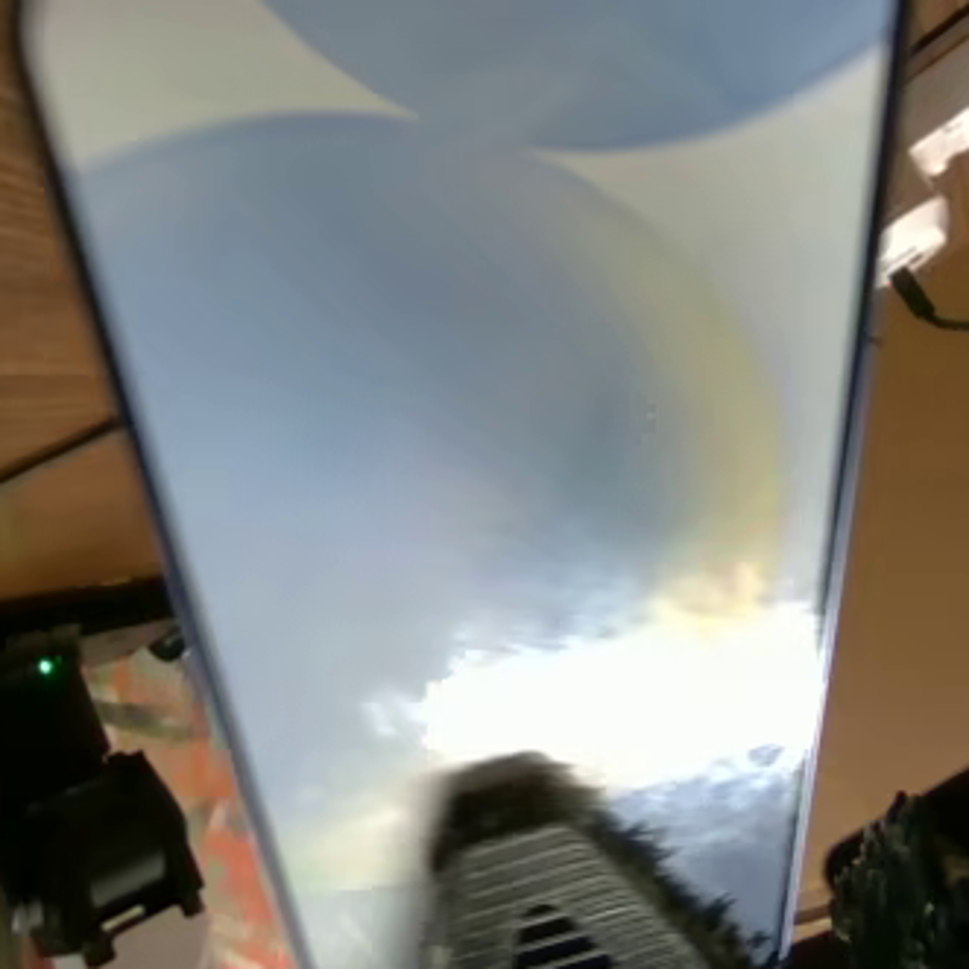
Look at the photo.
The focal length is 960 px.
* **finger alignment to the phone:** 0.5 centimetres right, then 5.9 centimetres up
